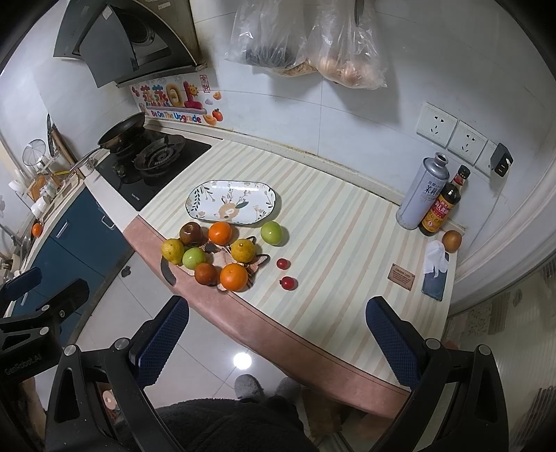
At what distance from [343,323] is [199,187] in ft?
1.876

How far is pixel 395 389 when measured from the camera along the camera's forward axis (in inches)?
13.08

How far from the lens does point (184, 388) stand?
958 millimetres

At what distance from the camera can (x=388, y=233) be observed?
544 millimetres

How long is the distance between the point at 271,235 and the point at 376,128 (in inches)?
15.46

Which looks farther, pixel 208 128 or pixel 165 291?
pixel 165 291

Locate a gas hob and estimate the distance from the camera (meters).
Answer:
[153, 163], 0.760 meters

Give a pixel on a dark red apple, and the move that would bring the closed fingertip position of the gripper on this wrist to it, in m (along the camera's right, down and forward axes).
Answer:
(190, 233), offset (-0.222, -0.045, 0.393)

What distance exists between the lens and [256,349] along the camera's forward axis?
0.415m

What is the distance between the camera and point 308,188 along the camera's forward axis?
64.6 centimetres

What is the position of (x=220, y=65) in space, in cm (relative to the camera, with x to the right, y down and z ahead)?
(-18.9, -57.5, 53.5)

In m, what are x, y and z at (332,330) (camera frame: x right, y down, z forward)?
(0.121, 0.204, 0.427)

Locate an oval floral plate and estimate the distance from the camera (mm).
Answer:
[232,202], 625 mm

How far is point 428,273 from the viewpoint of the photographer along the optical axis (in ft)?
1.511

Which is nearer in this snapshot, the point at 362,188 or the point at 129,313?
the point at 362,188

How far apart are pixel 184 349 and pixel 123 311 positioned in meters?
0.591

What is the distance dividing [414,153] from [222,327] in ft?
2.109

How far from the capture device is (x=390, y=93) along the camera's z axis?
0.365m

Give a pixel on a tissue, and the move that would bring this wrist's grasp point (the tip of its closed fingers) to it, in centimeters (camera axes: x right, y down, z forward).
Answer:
(435, 257), offset (40.6, 1.7, 31.0)

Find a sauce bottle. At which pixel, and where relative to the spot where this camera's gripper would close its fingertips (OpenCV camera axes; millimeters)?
(440, 205), offset (425, -117, 304)

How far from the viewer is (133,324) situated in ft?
3.844

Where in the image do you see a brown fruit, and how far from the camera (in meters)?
(451, 241), 0.465 meters

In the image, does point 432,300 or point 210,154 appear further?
point 210,154
